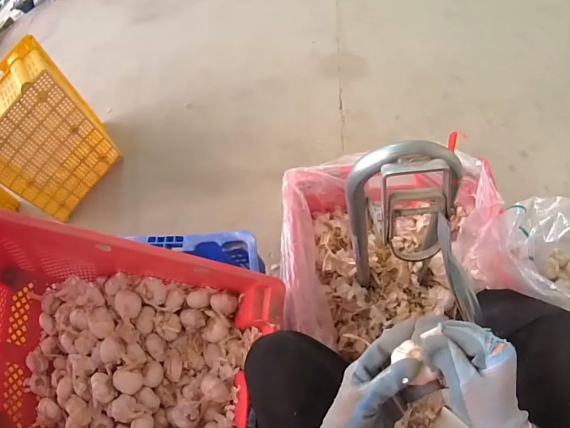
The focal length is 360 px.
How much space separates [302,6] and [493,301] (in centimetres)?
139.6

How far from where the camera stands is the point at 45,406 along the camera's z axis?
1.567 ft

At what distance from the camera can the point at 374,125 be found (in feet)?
3.56

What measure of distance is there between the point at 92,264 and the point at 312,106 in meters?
0.84

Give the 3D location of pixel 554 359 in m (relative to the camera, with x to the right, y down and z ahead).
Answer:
(0.338, 0.180, 0.337)

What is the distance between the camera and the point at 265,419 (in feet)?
1.36

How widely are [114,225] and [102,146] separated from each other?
0.26 meters

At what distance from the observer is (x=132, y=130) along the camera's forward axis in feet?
4.13

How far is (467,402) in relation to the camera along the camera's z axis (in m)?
0.27

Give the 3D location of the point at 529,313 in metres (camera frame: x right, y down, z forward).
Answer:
(0.338, 0.134, 0.407)

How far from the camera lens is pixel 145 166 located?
118.8cm

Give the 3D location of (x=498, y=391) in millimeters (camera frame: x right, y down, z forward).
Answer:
(191, 160, 259)

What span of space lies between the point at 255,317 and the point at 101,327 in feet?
0.92

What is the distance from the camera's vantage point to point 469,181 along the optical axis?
2.058 feet

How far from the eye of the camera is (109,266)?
607 mm

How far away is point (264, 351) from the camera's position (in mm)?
447

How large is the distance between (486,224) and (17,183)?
4.027ft
